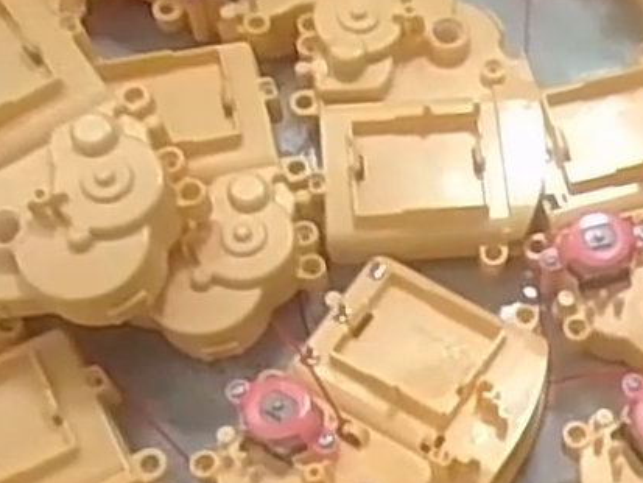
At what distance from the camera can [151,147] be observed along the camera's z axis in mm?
315

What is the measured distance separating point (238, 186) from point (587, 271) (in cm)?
10.3

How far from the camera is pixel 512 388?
0.975 feet

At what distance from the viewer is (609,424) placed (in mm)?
300

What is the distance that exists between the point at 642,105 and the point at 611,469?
118mm

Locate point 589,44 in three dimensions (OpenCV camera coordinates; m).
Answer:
(0.094, -0.070, 0.385)

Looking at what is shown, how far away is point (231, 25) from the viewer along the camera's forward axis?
14.51 inches

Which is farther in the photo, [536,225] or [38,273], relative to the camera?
[536,225]

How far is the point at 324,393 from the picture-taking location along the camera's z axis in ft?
1.01

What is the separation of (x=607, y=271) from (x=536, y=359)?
3.4cm

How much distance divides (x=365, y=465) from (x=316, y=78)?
125 mm

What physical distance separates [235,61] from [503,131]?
87 millimetres

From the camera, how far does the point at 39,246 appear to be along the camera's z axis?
0.30m

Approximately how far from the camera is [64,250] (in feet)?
0.98

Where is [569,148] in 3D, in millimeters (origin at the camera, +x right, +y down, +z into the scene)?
(76, -29, 334)

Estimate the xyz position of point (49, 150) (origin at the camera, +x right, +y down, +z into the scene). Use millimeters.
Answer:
(-70, -23, 317)

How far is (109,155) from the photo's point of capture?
30.7 cm

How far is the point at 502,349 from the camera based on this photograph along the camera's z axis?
12.13 inches

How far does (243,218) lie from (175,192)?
0.02m
